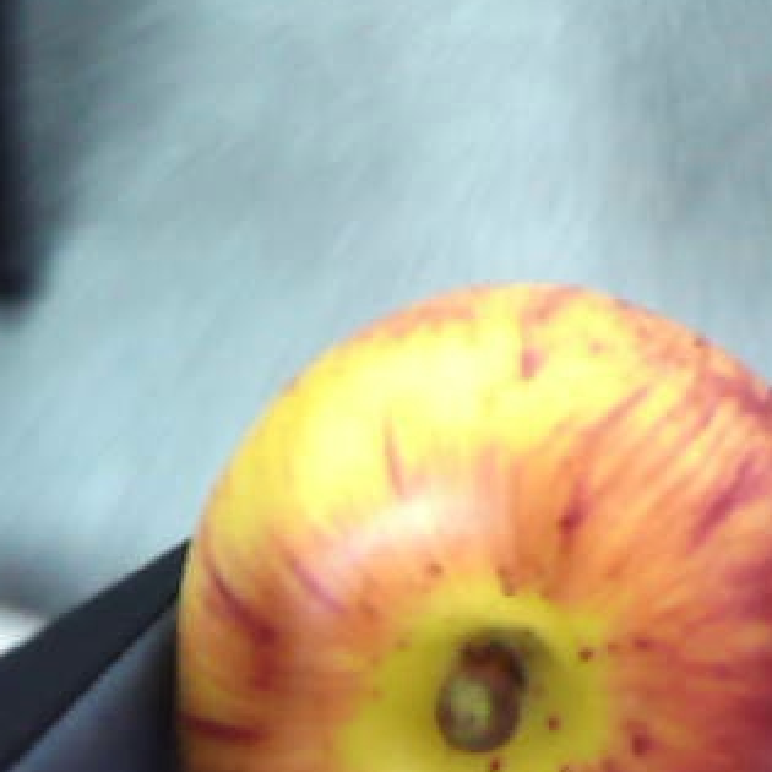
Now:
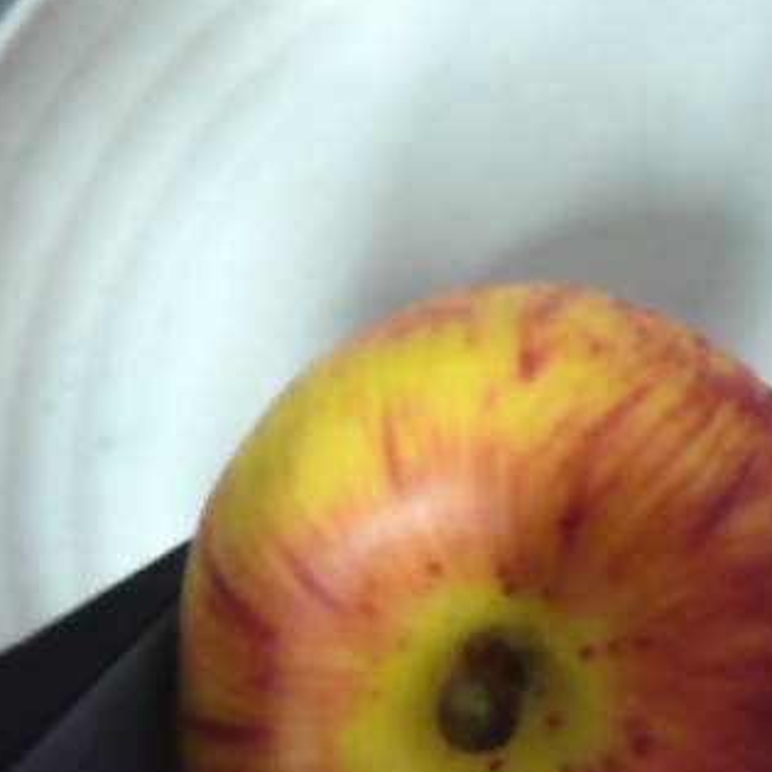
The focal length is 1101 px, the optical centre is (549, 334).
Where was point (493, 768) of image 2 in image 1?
moved
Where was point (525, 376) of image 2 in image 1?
moved
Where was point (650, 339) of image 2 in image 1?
moved
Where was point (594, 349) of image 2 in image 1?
moved
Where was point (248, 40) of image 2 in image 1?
out of view
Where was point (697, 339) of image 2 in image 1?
moved
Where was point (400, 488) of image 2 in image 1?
moved
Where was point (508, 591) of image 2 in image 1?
moved
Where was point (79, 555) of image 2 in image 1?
out of view
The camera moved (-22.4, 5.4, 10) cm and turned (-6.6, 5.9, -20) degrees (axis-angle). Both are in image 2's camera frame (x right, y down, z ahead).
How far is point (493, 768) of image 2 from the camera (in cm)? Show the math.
Same point in image 1: it moved, so can't triangulate
Estimated depth ≈ 8.9 cm
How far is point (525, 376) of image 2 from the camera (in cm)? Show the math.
Same point in image 1: it moved, so can't triangulate
Estimated depth ≈ 9.1 cm
